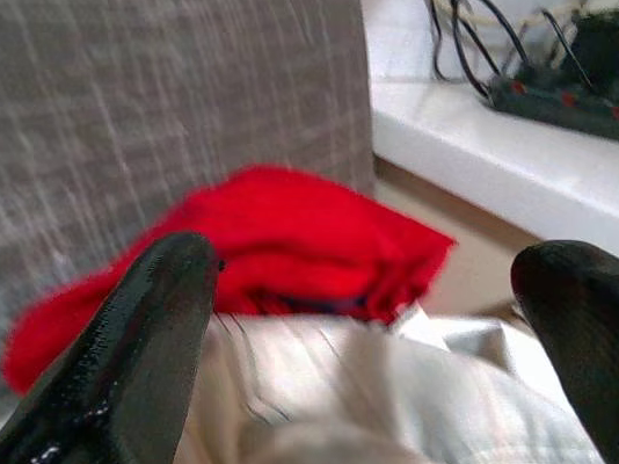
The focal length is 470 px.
further back: the spot at pixel (238, 31) or the spot at pixel (181, 296) ... the spot at pixel (238, 31)
farther of the spot at pixel (614, 392) and the spot at pixel (293, 73) ... the spot at pixel (293, 73)
the spot at pixel (260, 19) camera distance ... 23.6 cm
